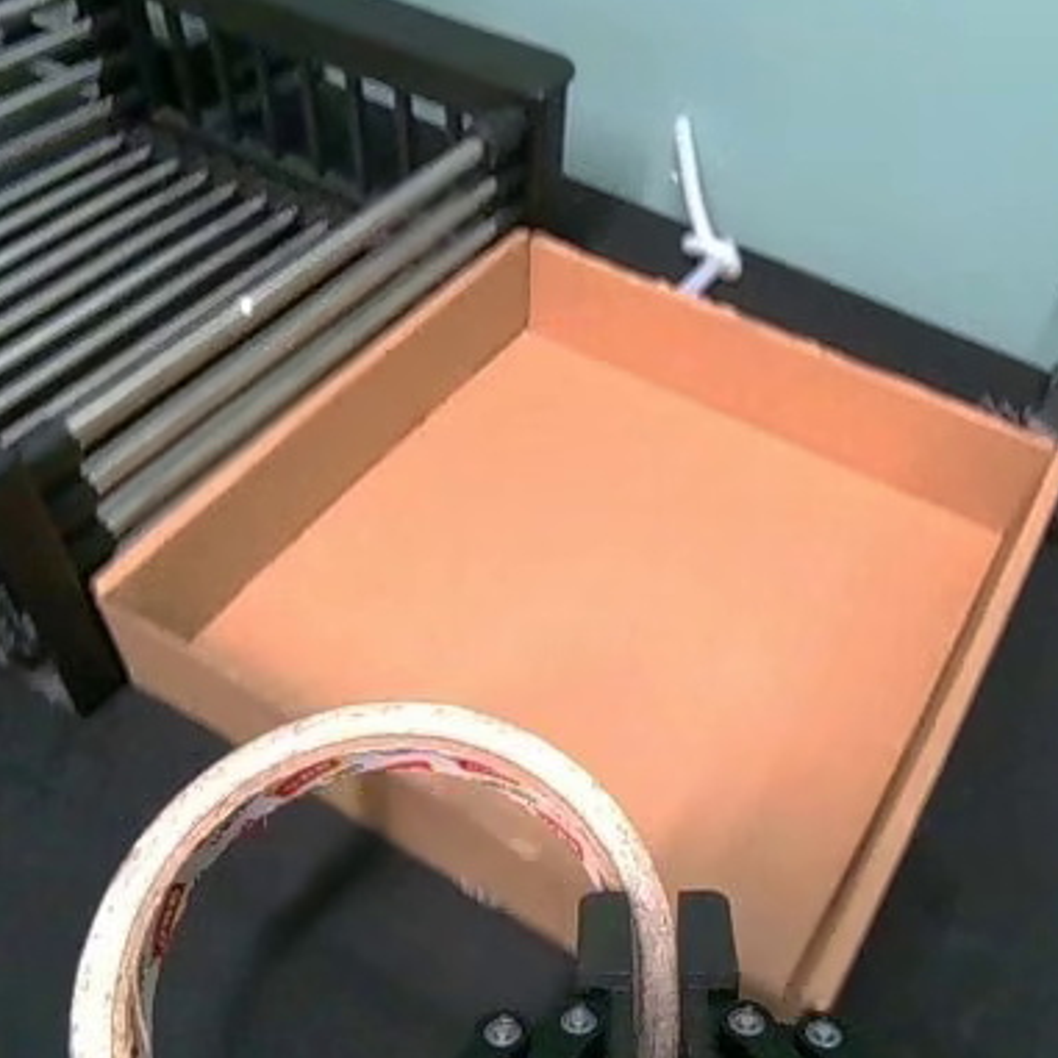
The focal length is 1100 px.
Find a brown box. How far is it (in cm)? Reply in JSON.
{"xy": [592, 509], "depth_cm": 35.1}
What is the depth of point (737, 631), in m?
0.32
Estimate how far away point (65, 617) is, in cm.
26.4
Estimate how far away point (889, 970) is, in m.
0.26
